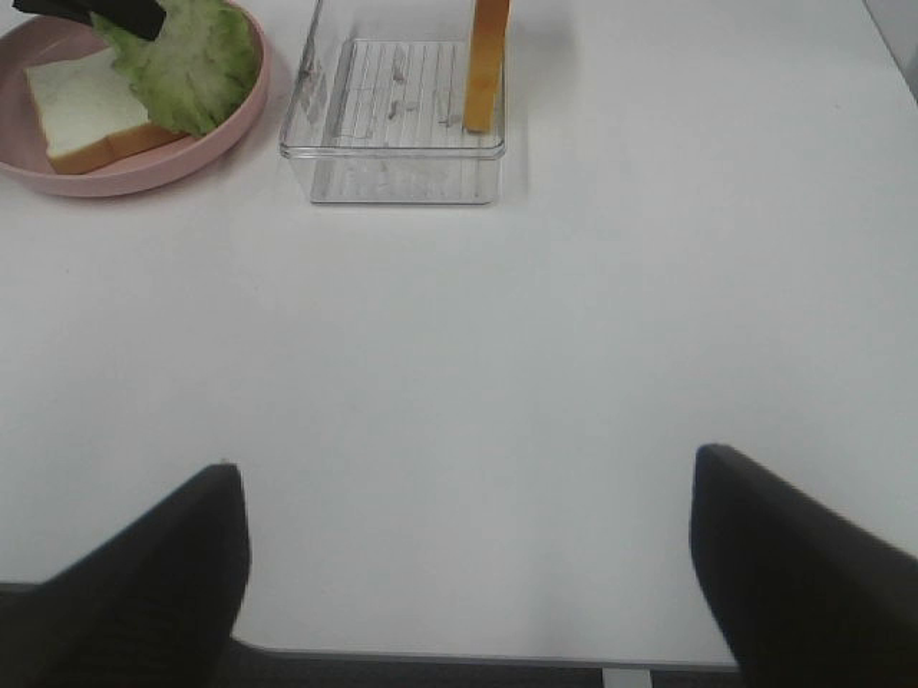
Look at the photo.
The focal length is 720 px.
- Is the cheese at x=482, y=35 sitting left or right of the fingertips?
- Right
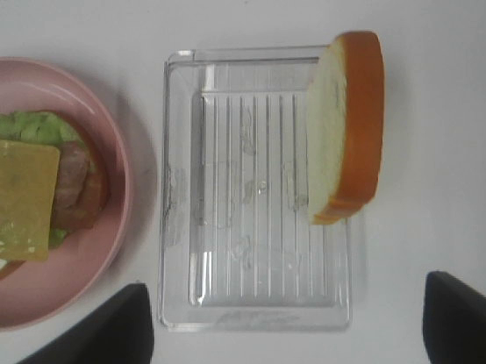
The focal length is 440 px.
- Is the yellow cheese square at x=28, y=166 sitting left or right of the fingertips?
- Left
